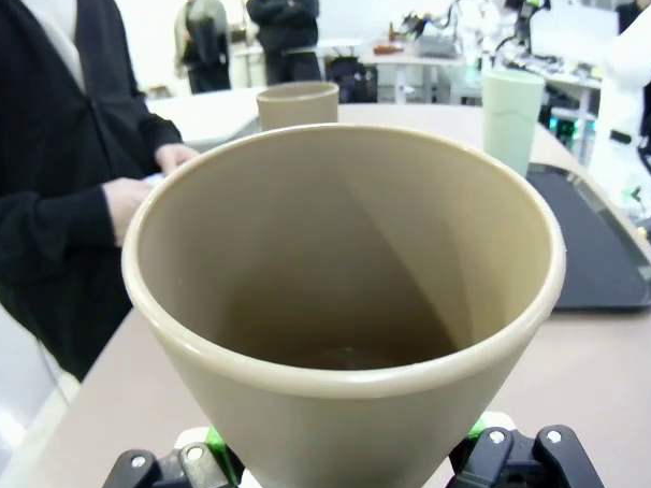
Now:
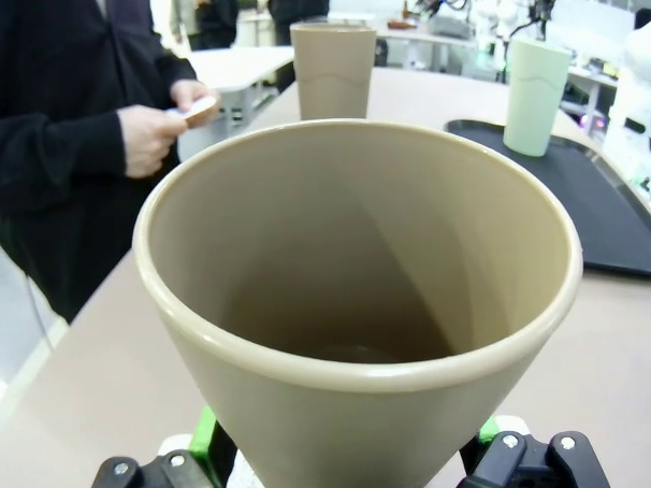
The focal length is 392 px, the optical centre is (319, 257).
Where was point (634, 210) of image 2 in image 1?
[616, 236]
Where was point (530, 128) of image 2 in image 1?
[507, 157]
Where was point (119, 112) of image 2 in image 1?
[105, 186]
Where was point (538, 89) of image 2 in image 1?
[511, 123]
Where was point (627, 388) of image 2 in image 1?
[594, 435]
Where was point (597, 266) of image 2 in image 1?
[570, 308]
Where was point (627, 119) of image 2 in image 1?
[613, 131]
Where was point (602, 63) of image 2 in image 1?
[589, 68]
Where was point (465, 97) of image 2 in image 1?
[447, 128]
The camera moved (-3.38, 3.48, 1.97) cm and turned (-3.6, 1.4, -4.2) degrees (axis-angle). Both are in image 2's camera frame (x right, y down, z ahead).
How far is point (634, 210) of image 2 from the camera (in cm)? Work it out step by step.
Same point in image 1: (616, 236)
Lens distortion: too large to triangulate
Depth by eye ~ 37.8 cm
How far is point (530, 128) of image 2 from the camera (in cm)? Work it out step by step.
Same point in image 1: (507, 157)
Lens distortion: too large to triangulate
Depth by eye ~ 45.5 cm
